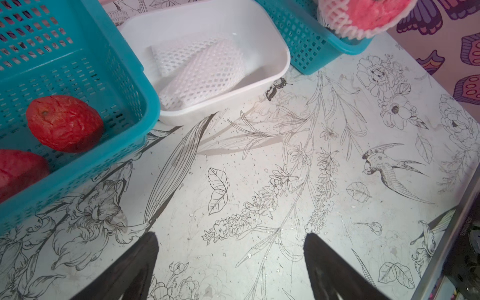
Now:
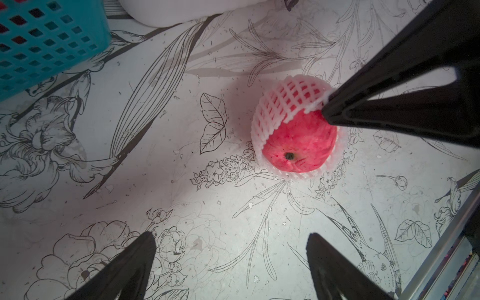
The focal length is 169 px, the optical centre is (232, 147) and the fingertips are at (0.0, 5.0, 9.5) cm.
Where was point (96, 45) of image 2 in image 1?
[139, 145]
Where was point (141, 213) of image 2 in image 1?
[165, 267]
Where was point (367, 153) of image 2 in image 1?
[342, 204]
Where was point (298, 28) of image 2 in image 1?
[278, 112]
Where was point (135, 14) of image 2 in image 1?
[164, 120]
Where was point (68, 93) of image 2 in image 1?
[117, 177]
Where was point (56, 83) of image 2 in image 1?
[110, 170]
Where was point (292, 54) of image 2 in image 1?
[274, 132]
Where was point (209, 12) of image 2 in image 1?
[214, 111]
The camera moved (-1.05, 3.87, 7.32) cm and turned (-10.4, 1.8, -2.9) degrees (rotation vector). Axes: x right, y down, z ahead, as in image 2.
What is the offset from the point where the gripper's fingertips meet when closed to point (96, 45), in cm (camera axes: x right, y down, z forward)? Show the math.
Same point in image 1: (139, 145)
Lens distortion: small, but non-square pixels can throw off triangulation
Depth ≈ 16.2 cm
Right of the camera ≈ -13.0 cm
Down from the camera ≈ -9.2 cm
Offset = (right, down, depth) - fingertips = (-13.0, -9.2, 16.2) - (0.0, 5.0, 9.5) = (-13.0, -14.2, 6.7) cm
Between the fingers? no
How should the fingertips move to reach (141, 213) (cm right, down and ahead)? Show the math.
Same point in image 1: (165, 267)
Lens distortion: small
With the camera's turn undone = (165, 267) rotated by (10.4, -1.8, 2.9) degrees = (161, 224)
Shift in x = 161 - 141 = 20 px
Pixels from centre = 161 - 232 = -71 px
Depth = (focal length · move right - pixels from centre · move ahead) / shift = (169 · (-1.05) - (-71) · 7.32) / 20 = (-177.45 - (-519.72)) / 20 = 342.27 / 20 = 17.1 cm
Right of the camera ≈ -9.2 cm
Down from the camera ≈ 6.3 cm
Offset = (right, down, depth) - fingertips = (-9.2, 6.3, 17.1) - (0.0, 5.0, 9.5) = (-9.2, 1.3, 7.6) cm
Between the fingers? no
